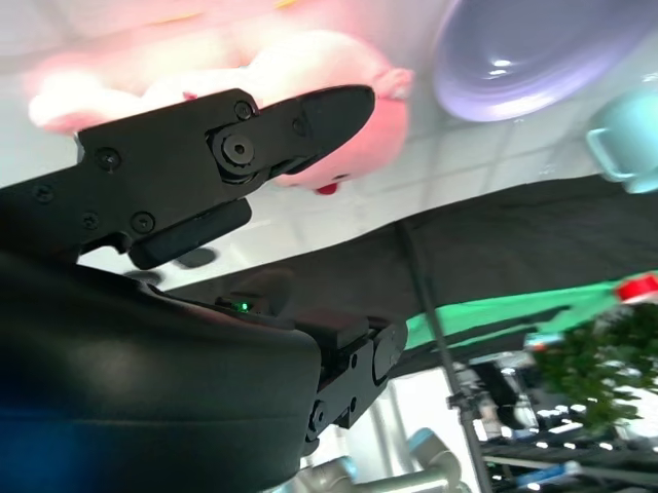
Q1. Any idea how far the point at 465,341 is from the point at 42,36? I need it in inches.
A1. Around 48.1in.

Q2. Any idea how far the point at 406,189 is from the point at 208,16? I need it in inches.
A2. Around 12.9in.

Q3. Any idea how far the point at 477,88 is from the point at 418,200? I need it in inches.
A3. Around 8.4in.

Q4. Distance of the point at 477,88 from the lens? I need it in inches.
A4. 14.1in from the camera.

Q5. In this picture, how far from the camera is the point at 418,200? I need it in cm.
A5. The point at 418,200 sits about 55.7cm away.

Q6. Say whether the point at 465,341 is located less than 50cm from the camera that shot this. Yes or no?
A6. no

